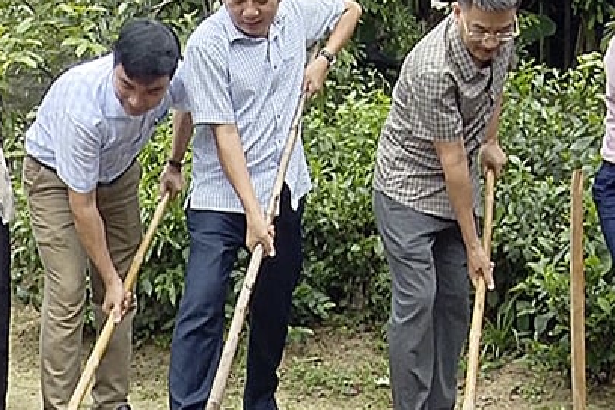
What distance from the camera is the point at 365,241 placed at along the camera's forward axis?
553 centimetres

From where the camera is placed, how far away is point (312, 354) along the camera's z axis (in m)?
5.49

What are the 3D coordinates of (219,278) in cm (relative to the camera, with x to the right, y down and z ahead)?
(-29, 24, 396)

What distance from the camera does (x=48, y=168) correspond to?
4.10m

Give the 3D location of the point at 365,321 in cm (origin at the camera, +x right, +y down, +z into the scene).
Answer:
(27, 55, 572)

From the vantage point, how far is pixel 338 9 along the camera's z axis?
443 cm

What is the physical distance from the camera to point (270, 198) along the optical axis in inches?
159

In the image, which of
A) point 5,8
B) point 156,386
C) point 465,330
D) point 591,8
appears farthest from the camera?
point 591,8

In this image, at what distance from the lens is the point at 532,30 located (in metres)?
10.0

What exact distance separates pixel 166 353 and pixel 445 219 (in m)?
1.92

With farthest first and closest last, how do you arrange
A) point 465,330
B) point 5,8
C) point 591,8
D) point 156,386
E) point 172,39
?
point 591,8
point 5,8
point 156,386
point 465,330
point 172,39

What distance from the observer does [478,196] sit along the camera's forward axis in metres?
4.32

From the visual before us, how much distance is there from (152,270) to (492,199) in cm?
184

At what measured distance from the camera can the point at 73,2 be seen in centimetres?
636

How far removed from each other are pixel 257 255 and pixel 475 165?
2.97 feet

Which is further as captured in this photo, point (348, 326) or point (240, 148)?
point (348, 326)

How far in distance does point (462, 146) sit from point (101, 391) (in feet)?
5.29

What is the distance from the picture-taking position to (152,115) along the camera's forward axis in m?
3.99

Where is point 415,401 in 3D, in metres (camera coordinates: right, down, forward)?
(0.36, 0.66, 4.08)

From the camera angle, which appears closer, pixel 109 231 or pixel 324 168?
pixel 109 231

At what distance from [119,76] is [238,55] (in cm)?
46

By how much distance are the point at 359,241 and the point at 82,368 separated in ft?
5.23
